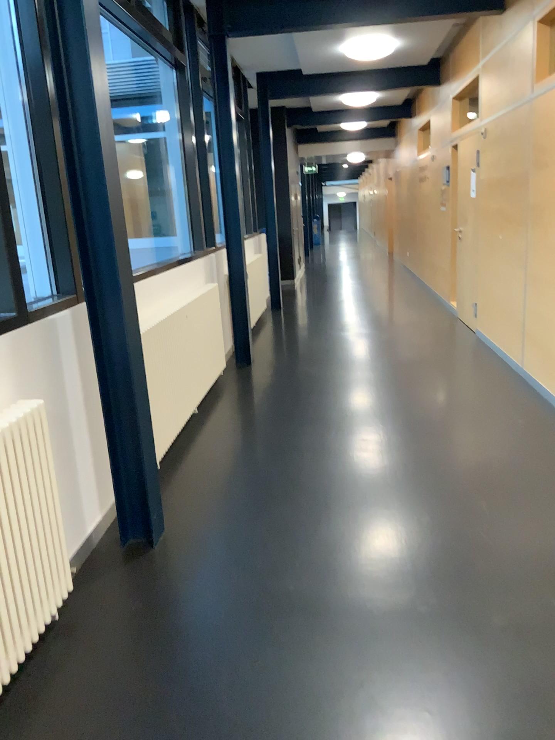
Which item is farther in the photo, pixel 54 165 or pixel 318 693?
pixel 54 165

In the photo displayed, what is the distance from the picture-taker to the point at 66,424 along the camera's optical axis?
2543 millimetres

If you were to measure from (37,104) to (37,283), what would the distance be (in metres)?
0.76

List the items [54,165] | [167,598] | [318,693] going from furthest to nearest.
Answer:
1. [54,165]
2. [167,598]
3. [318,693]

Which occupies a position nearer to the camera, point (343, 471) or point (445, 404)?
point (343, 471)

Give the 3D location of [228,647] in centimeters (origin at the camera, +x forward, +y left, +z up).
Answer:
(206, 16, -96)

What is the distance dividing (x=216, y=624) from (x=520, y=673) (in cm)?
101

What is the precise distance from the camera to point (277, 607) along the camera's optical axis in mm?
2258

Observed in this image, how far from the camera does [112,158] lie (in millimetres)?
2395

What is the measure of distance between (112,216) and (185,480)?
1565mm

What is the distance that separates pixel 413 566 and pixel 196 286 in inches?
105

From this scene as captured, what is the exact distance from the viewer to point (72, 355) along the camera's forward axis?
8.60 feet

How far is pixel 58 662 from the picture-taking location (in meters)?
2.02

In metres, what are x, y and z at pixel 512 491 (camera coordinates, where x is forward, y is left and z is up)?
(3.03, -1.16, -0.64)

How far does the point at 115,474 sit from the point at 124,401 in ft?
1.15

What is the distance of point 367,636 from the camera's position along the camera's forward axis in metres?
2.07

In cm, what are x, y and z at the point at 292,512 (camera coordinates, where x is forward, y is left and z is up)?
(297, -8, -72)

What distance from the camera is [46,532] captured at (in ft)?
6.81

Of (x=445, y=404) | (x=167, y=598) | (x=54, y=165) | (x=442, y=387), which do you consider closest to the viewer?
(x=167, y=598)

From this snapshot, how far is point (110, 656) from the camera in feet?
6.73

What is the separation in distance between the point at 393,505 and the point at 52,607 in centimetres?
159

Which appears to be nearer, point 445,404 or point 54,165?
point 54,165

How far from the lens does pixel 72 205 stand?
254 cm
